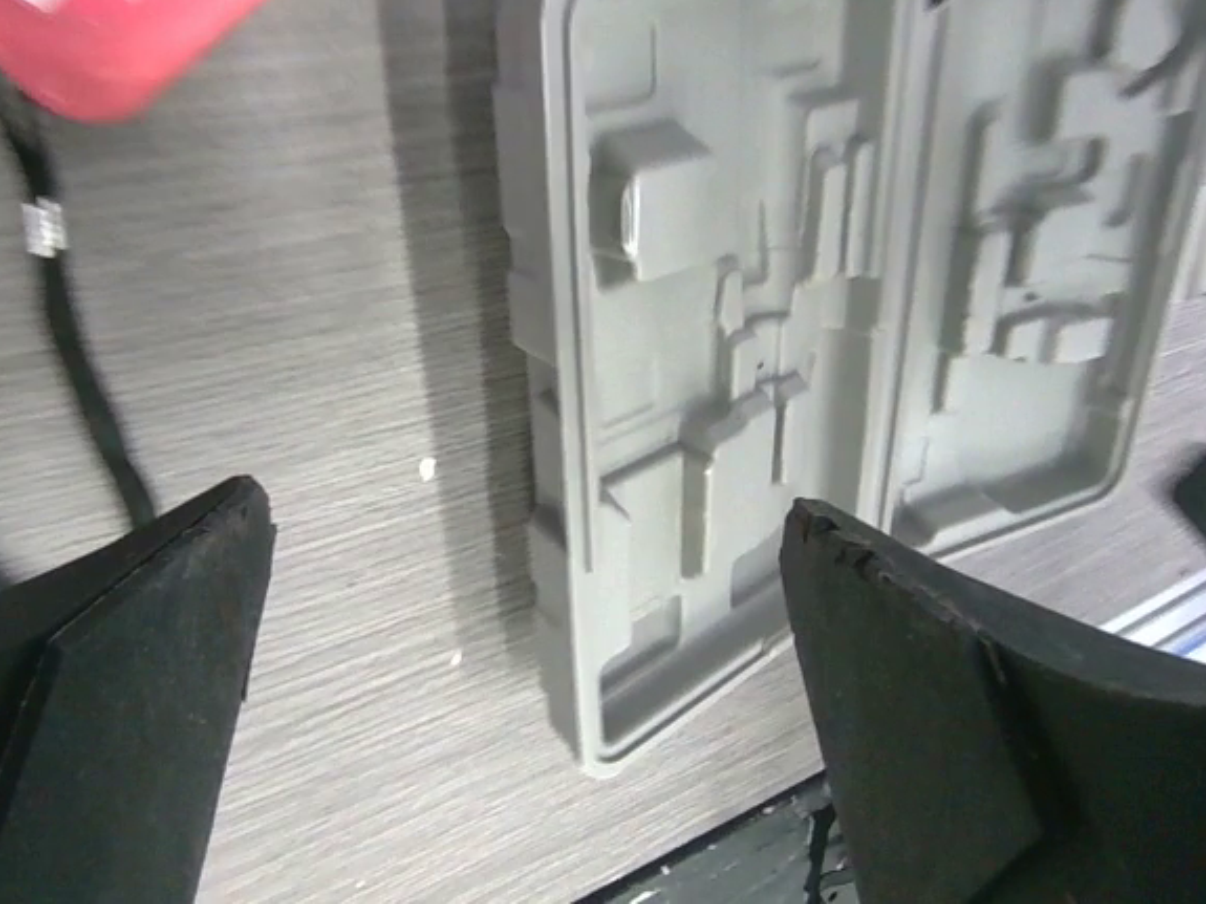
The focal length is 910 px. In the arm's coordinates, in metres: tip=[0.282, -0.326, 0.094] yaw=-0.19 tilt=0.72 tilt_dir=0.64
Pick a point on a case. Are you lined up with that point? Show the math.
Case: pixel (848, 179)
Going straight down, the gripper lands at: (363, 385)
Offset right in the picture ~ 0.132 m
Offset up in the picture ~ 0.042 m
Picture right, in the arm's axes = (cos(yaw), sin(yaw)) = (cos(-0.19), sin(-0.19)) = (0.982, -0.189)
Picture up, in the arm's axes = (-sin(yaw), cos(yaw)) = (0.189, 0.982)
Move = offset right * picture right + offset up * picture up = 0.132 * (0.982, -0.189) + 0.042 * (0.189, 0.982) = (0.138, 0.016) m
New position = tip + move = (0.282, -0.326) + (0.138, 0.016) = (0.420, -0.310) m
Distance to move = sqrt(0.138**2 + 0.016**2) = 0.139 m
Lined up (within 0.02 m)? 0.139 >= 0.02, so no
